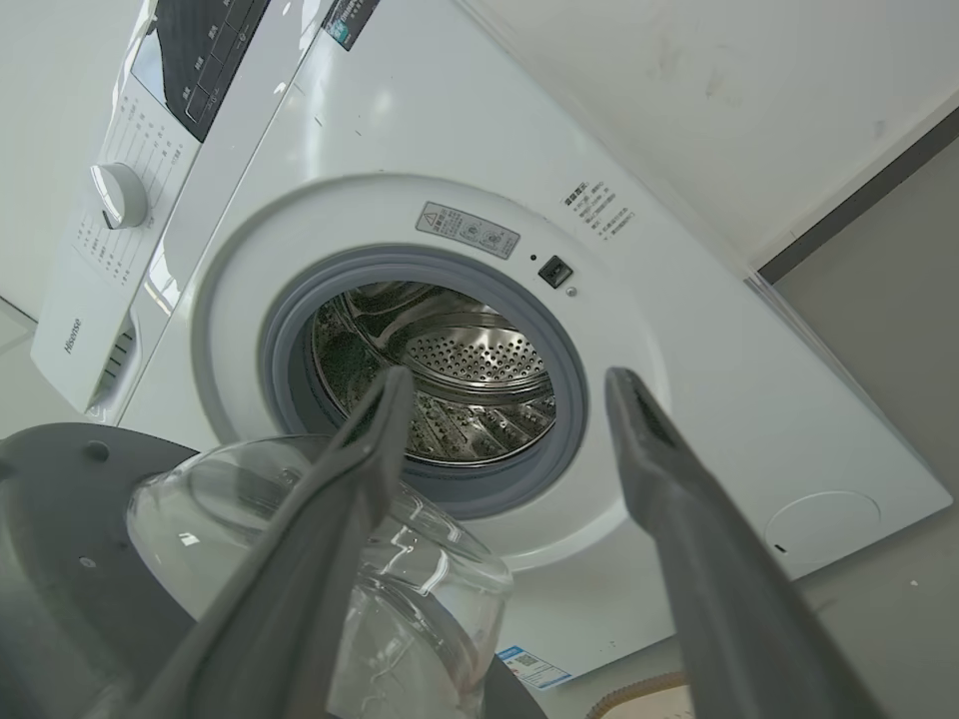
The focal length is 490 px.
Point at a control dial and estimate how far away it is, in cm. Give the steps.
Pixel: (118, 186)
Edges: (115, 163), (126, 227)
Apparent size = sqrt((126 - 115)^2 + (227 - 163)^2) = 65 px
Actual size: about 5.3 cm
Distance = focal length * actual size / apparent size = 490 * 5.3 / 65 = 40.0 cm
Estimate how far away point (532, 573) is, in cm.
60.0
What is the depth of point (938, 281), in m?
0.67
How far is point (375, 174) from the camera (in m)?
0.38
